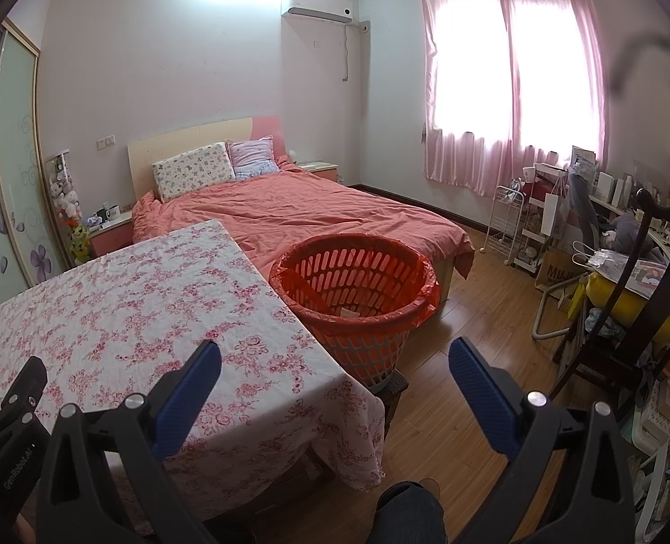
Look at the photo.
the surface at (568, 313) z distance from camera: 4.2 ft
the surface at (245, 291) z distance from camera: 1.3 ft
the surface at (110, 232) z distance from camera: 5.2 ft
